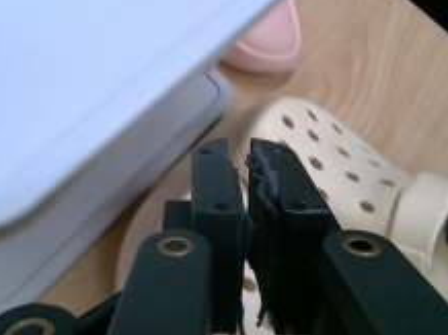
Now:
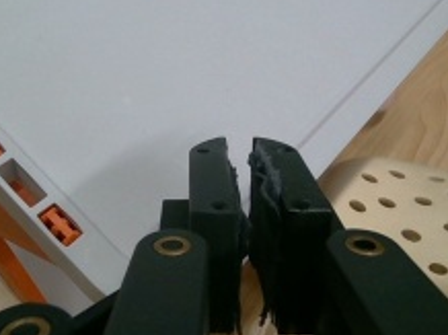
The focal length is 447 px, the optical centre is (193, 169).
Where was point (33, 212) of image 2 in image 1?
out of view
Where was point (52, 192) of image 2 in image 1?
out of view
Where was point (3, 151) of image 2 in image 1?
out of view
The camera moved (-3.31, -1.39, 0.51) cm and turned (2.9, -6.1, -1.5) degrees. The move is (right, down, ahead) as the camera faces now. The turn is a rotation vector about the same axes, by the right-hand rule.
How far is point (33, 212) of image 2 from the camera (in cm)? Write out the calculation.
In image 1: out of view, so can't triangulate
Depth ≈ 9.8 cm
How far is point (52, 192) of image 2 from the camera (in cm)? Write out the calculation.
In image 1: out of view, so can't triangulate
Depth ≈ 10.1 cm
